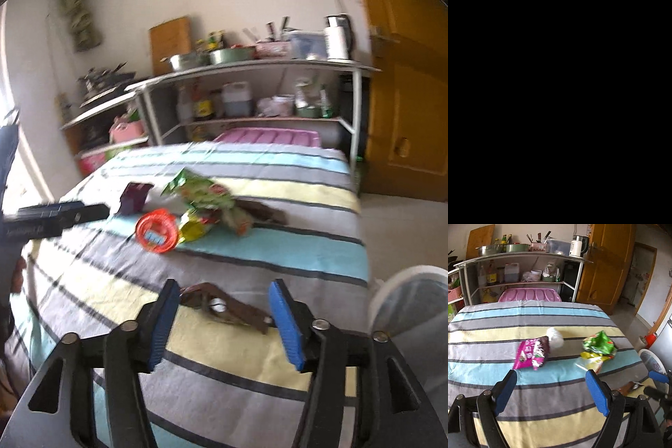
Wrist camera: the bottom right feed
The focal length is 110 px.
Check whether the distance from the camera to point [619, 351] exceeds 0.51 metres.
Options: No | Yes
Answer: No
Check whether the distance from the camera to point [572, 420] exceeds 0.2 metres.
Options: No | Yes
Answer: No
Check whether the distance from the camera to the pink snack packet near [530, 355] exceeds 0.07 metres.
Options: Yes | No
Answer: Yes
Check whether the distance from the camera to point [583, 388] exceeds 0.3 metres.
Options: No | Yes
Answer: No
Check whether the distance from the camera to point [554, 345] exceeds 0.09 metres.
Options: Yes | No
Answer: Yes
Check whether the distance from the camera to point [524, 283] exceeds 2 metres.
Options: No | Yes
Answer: No
